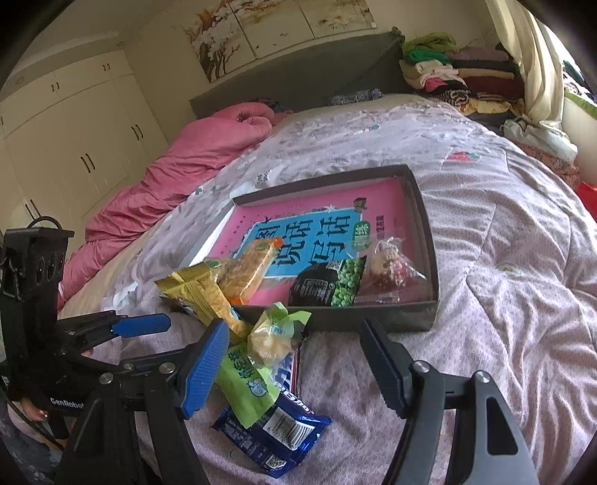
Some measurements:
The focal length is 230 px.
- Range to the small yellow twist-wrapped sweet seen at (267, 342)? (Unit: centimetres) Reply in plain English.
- Measured from the camera, the small yellow twist-wrapped sweet seen at (267, 342) is 15.2 centimetres away.
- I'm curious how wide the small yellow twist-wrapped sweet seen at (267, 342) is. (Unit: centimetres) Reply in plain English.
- The span of the small yellow twist-wrapped sweet seen at (267, 342) from edge to edge is 3.5 centimetres.
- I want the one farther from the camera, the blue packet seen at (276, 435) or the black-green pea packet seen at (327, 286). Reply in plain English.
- In terms of distance to the camera, between the blue packet seen at (276, 435) and the black-green pea packet seen at (327, 286) the larger belongs to the black-green pea packet.
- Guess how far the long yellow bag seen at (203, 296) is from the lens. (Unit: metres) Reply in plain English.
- Along the camera's viewing axis, the long yellow bag seen at (203, 296) is 0.139 metres out.
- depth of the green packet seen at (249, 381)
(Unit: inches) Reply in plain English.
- In camera coordinates, the green packet seen at (249, 381) has a depth of 5.3 inches.
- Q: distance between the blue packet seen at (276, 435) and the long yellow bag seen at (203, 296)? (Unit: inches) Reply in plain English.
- The direct distance between the blue packet seen at (276, 435) and the long yellow bag seen at (203, 296) works out to 4.1 inches.
